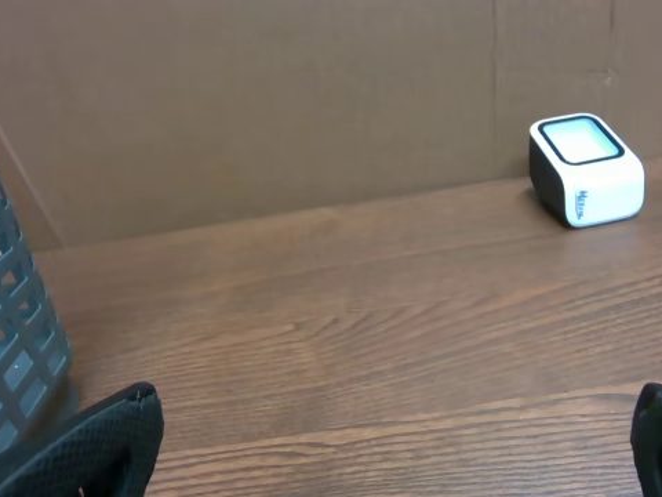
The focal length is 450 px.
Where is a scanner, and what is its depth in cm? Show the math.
Pixel: (585, 169)
Opposite edges: (532, 179), (639, 160)
Span in the image = √((639 − 532)² + (179 − 160)²) = 109 px
Physical span ≈ 11.3 cm
Depth = focal length × physical span / span in the image = 450 × 11.3 / 109 = 46.7 cm
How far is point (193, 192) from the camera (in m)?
0.627
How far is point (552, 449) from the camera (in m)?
0.263
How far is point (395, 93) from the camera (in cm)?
57.0
